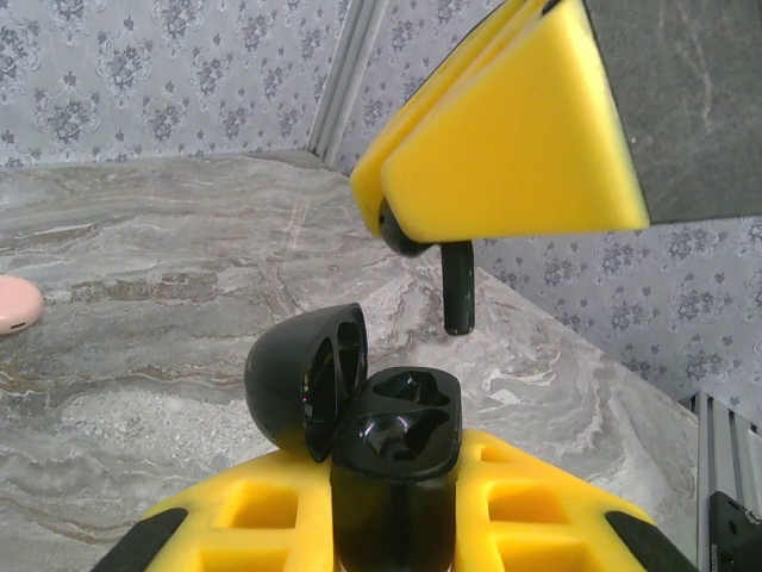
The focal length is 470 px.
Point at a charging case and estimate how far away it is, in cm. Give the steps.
Position in the image: (22, 303)
Opposite edges: (22, 279), (22, 329)
Size in pixels = 329 − 279 = 50 px
True size ≈ 3.6 cm
Distance = focal length × true size / size in pixels = 470 × 3.6 / 50 = 33.8 cm
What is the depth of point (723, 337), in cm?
59.8
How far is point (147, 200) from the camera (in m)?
0.500
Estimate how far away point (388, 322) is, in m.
0.497
